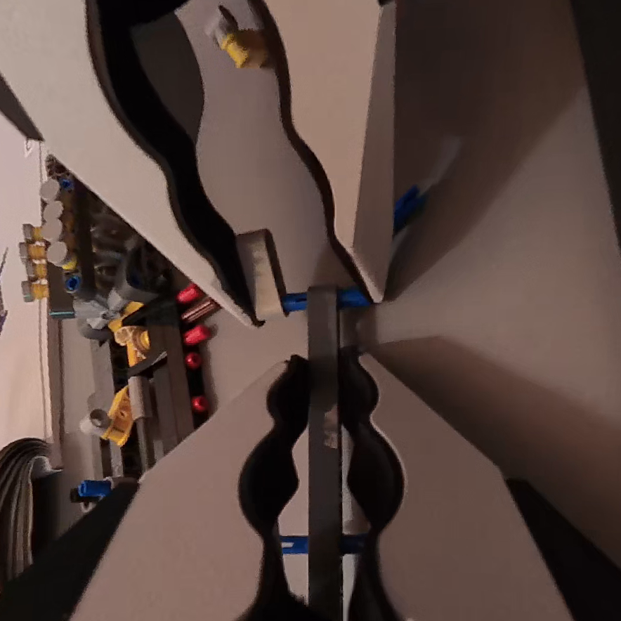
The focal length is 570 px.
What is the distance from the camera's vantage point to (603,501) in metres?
0.10

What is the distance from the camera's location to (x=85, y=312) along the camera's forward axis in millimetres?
212

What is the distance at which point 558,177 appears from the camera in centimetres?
12.9

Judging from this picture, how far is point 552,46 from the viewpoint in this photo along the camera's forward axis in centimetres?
13.9

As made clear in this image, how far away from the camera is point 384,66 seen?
11.6 centimetres

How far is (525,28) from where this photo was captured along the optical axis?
0.476 feet

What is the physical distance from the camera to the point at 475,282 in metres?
0.14

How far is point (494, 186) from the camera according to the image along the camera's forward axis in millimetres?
139
